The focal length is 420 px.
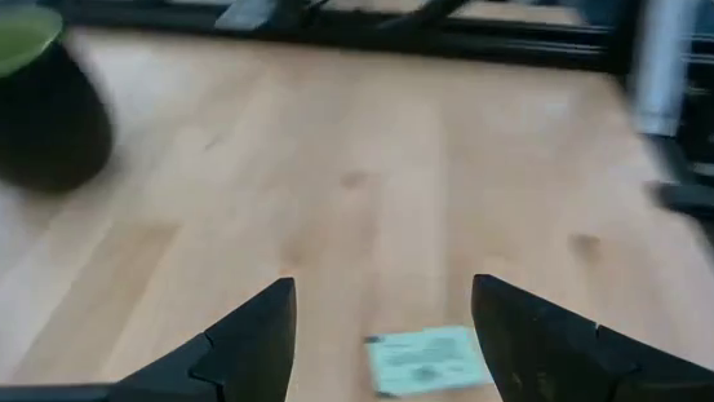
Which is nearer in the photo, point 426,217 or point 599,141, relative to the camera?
point 426,217

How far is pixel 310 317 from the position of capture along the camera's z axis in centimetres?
24.9

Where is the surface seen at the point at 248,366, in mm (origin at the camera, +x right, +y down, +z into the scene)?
(-18, 27, 68)

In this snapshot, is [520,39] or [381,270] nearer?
[381,270]

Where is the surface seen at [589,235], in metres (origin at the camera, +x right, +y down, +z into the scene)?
(0.166, 0.025, 0.302)

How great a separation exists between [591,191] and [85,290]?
0.373 m

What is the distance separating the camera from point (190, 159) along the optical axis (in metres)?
0.349

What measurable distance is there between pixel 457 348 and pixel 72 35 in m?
0.570

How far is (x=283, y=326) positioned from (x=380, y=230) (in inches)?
8.44

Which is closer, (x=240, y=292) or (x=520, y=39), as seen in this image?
(x=240, y=292)

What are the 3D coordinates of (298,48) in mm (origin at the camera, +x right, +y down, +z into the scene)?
(-69, -179, 497)

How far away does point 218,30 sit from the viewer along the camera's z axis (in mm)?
498

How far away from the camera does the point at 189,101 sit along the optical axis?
41.2cm

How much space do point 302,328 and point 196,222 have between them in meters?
0.118

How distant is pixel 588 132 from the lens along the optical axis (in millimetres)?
394

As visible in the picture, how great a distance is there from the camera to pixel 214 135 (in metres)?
0.374

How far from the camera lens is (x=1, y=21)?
28.2 centimetres

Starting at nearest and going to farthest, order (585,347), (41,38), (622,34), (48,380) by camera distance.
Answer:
(585,347)
(48,380)
(41,38)
(622,34)

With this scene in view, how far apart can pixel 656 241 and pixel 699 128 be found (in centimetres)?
28.3

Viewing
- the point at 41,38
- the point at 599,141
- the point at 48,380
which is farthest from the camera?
the point at 599,141

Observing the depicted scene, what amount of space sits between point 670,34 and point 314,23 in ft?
1.169

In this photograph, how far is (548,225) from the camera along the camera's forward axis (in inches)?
12.14

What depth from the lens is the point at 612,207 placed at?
0.324 meters
